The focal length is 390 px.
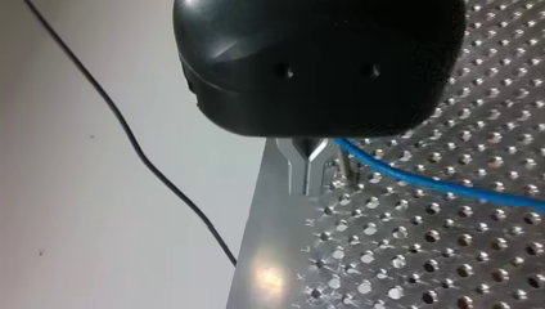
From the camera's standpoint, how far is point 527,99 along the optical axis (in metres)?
0.29

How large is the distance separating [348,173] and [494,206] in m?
0.10

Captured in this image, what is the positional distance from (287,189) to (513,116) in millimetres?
176

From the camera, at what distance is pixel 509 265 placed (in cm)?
24.5

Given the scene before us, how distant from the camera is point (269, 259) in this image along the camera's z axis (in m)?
0.28

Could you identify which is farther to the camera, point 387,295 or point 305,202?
point 305,202

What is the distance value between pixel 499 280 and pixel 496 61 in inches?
6.84

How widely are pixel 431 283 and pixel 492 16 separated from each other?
23.6 cm

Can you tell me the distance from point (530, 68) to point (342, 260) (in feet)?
0.68

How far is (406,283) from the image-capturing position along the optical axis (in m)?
0.25

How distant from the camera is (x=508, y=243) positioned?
25.1 centimetres

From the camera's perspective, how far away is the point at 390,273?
0.26 meters

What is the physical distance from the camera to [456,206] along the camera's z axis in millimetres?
269

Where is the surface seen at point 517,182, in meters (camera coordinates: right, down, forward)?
(0.163, 0.011, 0.266)

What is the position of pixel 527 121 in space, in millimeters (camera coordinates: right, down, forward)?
(182, -33, 284)

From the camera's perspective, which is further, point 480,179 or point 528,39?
point 528,39

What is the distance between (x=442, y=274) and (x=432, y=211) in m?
0.04

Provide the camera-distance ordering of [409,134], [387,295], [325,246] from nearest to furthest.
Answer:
[387,295] < [325,246] < [409,134]

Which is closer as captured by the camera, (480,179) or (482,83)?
(480,179)

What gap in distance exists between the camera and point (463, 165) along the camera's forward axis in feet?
0.92

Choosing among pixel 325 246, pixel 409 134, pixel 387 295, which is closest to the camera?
pixel 387 295

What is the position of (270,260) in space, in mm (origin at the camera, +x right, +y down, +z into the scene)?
(-5, 68, 283)

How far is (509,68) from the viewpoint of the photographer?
12.09 inches
